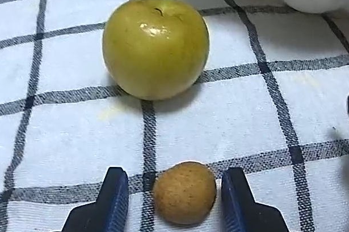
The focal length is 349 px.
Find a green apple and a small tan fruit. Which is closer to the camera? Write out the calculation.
Green apple: pixel (156, 48), depth ≈ 13.8 cm
Small tan fruit: pixel (184, 193), depth ≈ 11.4 cm
Compare the depths: 11.4 < 13.8
Answer: small tan fruit
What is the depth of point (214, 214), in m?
0.125
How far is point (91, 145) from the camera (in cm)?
14.8
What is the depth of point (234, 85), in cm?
17.1
